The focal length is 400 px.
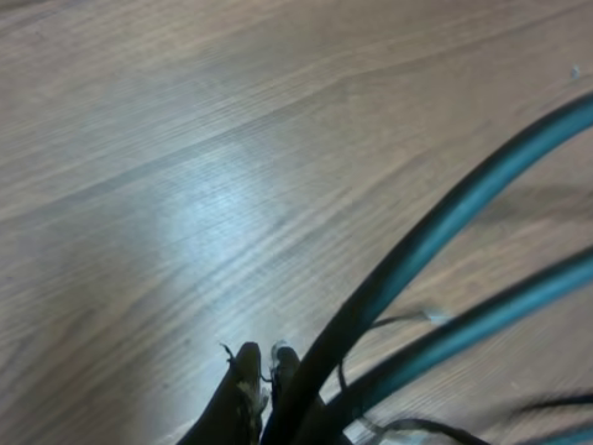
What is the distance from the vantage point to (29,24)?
325mm

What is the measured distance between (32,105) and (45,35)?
0.064 m

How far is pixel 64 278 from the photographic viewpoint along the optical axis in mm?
311

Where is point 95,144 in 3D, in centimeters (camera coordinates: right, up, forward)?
(-17.0, 6.6, 33.0)

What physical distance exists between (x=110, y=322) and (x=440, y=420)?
1.057ft

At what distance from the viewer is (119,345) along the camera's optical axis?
318 millimetres

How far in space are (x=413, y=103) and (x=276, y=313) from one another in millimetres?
261

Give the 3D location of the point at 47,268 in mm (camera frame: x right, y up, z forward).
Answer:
(-199, -37, 308)

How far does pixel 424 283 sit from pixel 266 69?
0.261 meters

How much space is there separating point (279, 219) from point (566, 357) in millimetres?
355

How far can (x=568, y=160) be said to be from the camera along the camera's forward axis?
48.6cm

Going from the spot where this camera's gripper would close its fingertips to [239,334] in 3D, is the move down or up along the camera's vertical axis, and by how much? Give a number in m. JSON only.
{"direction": "down", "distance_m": 0.064}

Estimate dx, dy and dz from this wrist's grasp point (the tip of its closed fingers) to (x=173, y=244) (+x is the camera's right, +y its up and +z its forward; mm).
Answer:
(-99, 15, 245)

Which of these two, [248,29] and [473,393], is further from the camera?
[473,393]

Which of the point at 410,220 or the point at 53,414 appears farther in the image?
the point at 410,220

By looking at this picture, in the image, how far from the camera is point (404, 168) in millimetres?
417

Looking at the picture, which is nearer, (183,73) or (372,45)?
(183,73)

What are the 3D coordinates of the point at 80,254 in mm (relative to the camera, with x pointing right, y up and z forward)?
(-176, -26, 317)

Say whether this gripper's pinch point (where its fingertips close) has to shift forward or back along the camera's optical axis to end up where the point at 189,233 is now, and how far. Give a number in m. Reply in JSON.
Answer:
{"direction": "forward", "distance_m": 0.250}

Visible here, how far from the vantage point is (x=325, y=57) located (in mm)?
406

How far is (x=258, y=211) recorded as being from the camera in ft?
1.201

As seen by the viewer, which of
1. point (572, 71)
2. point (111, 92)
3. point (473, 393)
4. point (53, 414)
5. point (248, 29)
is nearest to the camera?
point (53, 414)

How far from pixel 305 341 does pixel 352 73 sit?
0.269 meters

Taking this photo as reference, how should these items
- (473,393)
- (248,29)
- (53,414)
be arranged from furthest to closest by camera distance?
(473,393), (248,29), (53,414)

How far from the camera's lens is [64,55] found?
0.331 meters

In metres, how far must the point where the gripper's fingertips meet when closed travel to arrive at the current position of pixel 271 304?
0.268

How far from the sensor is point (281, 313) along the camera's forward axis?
36.1 centimetres
